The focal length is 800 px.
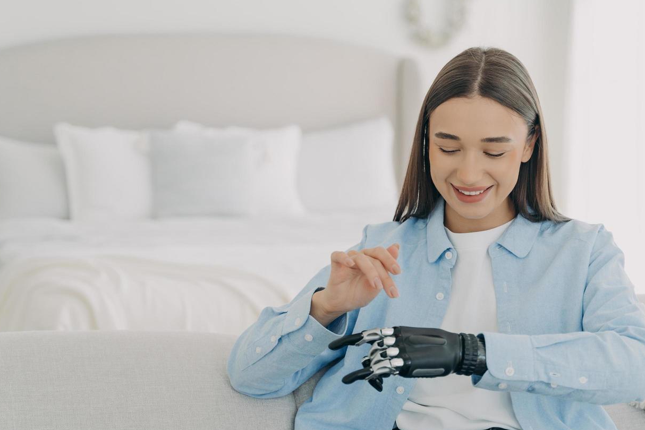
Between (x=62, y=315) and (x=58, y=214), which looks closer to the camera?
(x=62, y=315)

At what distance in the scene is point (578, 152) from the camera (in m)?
4.37

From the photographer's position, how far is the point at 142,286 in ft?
7.76

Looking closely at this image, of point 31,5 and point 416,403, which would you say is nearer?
point 416,403

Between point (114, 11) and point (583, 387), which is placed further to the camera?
point (114, 11)

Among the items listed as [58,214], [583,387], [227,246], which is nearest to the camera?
[583,387]

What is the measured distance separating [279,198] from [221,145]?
38cm

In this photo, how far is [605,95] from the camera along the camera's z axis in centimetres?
414

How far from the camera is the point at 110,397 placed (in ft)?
4.42

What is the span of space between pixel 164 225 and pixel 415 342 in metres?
2.46

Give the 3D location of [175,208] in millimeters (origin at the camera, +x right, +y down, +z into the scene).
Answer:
(-686, -31, 3748)

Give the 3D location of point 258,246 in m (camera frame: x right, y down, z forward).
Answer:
(-0.24, 0.11, 2.95)

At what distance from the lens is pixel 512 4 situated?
4616 mm

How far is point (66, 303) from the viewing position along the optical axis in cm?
228

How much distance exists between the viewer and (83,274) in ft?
8.00

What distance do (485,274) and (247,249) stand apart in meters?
1.58

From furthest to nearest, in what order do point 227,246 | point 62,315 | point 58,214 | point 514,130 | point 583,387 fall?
point 58,214
point 227,246
point 62,315
point 514,130
point 583,387

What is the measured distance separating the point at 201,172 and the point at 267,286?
147 centimetres

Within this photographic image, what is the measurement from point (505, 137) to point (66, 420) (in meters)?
0.85

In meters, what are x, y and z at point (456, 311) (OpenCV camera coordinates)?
(0.23, 0.16, 1.35)

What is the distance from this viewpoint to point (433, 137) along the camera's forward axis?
52.8 inches

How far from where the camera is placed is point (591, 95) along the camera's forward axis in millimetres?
4254

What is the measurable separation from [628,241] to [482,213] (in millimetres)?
2919
